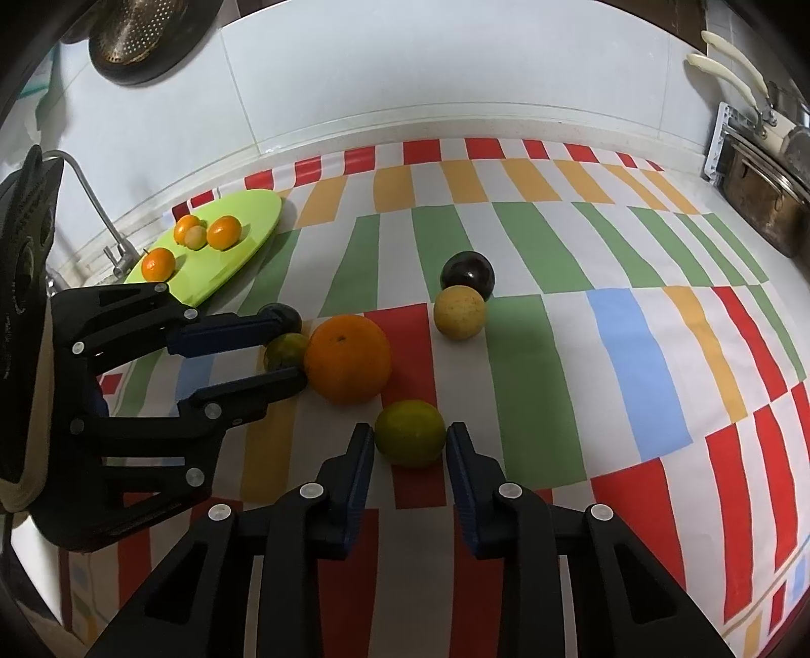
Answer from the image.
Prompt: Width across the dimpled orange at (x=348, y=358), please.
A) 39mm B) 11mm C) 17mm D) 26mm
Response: A

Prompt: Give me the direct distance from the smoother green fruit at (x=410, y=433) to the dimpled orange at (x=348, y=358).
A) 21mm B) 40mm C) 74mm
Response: B

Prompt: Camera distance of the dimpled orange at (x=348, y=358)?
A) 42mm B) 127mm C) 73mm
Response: B

